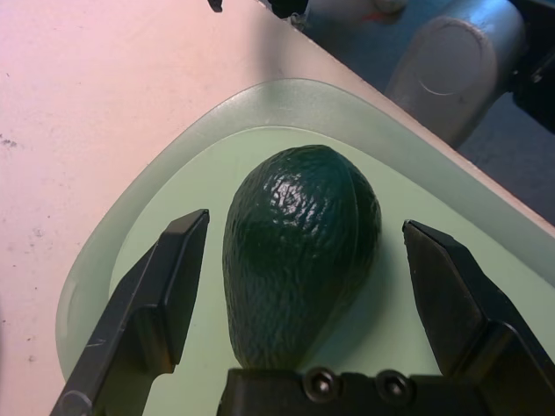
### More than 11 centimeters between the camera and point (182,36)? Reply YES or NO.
YES.

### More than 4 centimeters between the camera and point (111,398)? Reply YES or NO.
YES.

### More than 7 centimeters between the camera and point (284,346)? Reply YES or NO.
YES.

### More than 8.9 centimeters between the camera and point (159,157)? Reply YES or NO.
YES.

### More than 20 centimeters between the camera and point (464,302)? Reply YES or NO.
NO.

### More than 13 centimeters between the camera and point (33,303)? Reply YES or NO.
YES.

